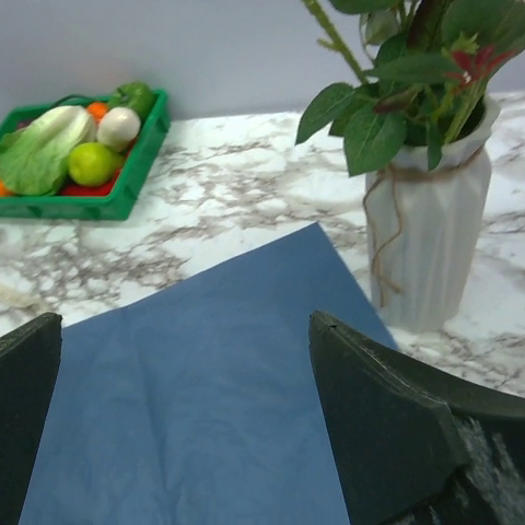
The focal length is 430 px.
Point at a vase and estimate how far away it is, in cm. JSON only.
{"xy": [428, 241], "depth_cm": 30.1}
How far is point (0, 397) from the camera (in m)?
0.103
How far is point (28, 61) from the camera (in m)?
0.751
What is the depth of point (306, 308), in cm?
47.9
